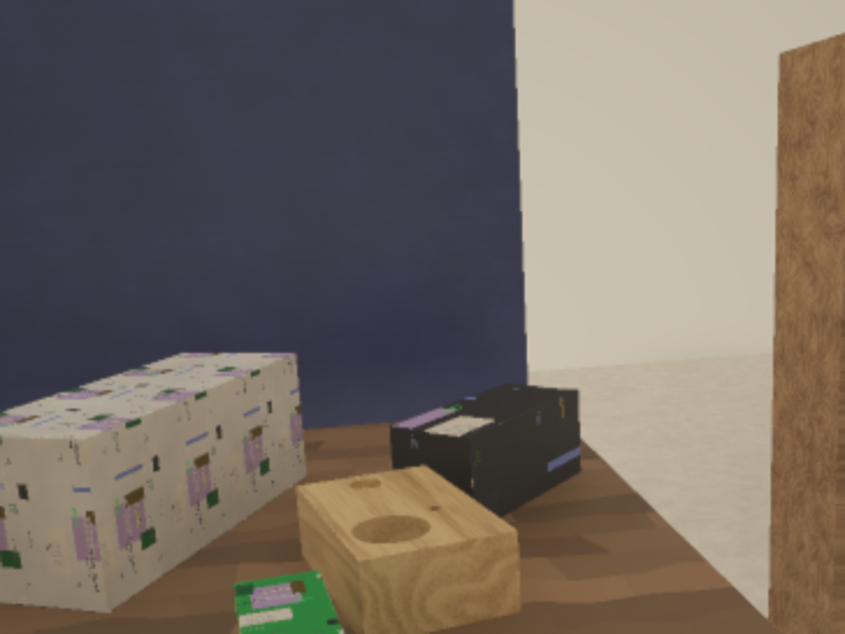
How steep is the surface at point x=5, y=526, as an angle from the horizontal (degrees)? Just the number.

90

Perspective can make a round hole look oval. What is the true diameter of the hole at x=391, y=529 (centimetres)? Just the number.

3.8

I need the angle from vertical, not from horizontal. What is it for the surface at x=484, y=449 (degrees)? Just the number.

0

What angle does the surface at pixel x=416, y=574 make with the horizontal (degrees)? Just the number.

90

